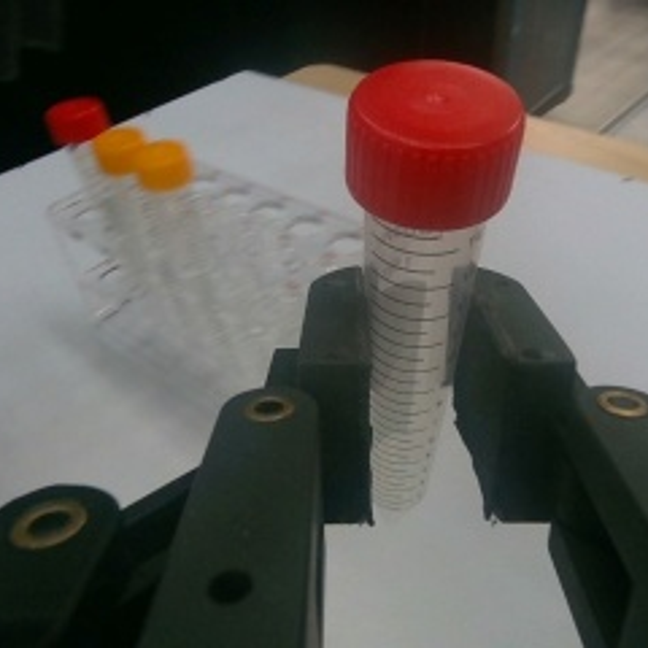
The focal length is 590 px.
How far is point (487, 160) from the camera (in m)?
0.061
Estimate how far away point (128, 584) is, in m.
0.061
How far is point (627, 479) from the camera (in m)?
0.059
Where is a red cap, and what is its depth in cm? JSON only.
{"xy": [436, 117], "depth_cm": 6.1}
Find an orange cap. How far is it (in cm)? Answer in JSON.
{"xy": [166, 168], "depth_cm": 21.0}
